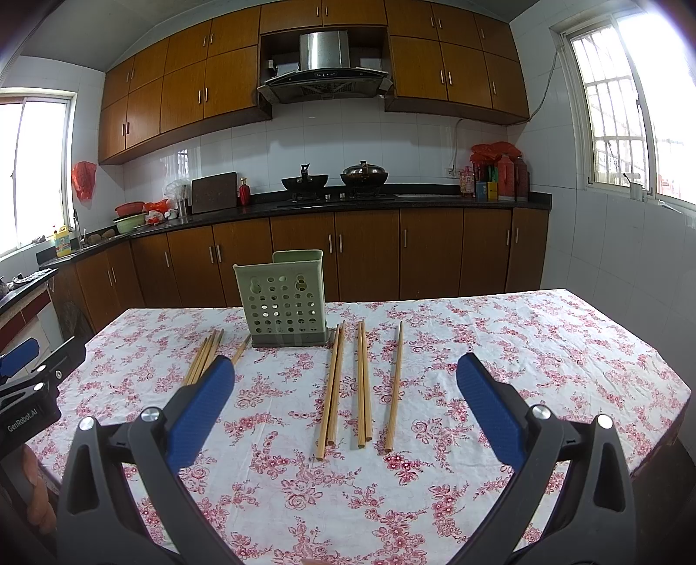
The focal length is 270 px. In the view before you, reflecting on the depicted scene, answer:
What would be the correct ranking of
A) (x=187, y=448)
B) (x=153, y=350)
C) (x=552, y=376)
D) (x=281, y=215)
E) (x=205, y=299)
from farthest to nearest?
(x=205, y=299) > (x=281, y=215) > (x=153, y=350) > (x=552, y=376) > (x=187, y=448)

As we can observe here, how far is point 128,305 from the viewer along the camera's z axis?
56.19 inches

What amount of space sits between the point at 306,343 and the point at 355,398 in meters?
0.143

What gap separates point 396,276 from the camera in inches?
63.54

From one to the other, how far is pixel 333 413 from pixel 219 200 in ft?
6.673

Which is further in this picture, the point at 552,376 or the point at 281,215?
the point at 281,215

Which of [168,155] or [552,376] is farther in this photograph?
[168,155]

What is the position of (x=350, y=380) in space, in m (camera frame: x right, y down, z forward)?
(0.005, 0.128, 0.335)

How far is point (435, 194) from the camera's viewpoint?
6.444ft

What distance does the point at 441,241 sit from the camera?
5.055ft

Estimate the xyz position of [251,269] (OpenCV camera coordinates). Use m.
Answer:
(-0.136, -0.020, 0.364)

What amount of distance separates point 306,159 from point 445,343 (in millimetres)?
1848

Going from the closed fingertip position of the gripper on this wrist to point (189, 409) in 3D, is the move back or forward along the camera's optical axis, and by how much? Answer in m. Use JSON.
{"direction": "back", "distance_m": 0.059}

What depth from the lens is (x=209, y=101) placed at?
1329mm

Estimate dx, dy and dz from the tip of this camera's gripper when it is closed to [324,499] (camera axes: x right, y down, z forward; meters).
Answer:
(-0.021, 0.153, 0.048)

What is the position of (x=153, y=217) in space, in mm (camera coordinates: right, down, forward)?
(-1607, -552, 1743)

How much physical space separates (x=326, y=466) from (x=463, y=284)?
5.398ft

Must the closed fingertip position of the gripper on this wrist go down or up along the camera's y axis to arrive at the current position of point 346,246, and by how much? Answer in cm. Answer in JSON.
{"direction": "up", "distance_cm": 25.0}

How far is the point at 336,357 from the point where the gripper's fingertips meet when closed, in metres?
0.262

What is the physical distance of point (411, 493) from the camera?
17.7cm

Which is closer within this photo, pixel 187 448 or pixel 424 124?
pixel 187 448

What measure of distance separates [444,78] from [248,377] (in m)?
1.994

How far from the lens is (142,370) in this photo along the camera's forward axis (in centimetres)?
33.1

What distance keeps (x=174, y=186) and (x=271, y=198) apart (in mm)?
883

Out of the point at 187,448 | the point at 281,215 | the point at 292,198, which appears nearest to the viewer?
the point at 187,448

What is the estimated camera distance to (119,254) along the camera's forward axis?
1.341 meters

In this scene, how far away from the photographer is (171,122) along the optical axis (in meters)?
1.356
